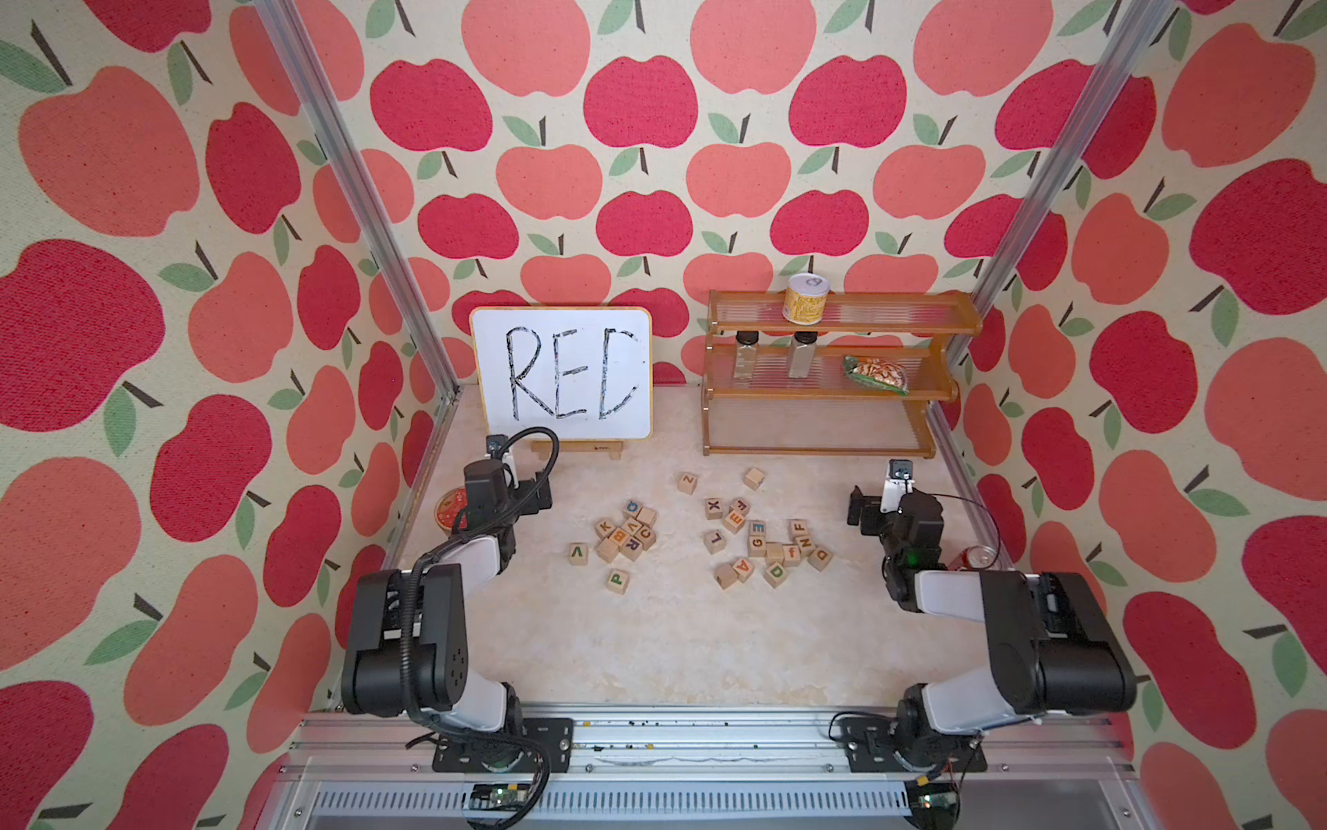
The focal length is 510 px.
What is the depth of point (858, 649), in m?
0.847
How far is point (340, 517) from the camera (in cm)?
86.2
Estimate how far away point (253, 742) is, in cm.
68.3
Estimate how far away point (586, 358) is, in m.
0.989
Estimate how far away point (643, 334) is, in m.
0.964
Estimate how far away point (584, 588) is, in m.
0.914
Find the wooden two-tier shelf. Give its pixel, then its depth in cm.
(876, 345), 117.1 cm
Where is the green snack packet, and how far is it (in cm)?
(882, 374), 96.5 cm
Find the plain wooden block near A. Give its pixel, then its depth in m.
(725, 575), 0.909 m
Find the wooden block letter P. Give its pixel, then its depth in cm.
(616, 581), 88.9 cm
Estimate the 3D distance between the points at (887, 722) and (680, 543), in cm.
43.3
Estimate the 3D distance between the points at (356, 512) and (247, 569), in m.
0.215
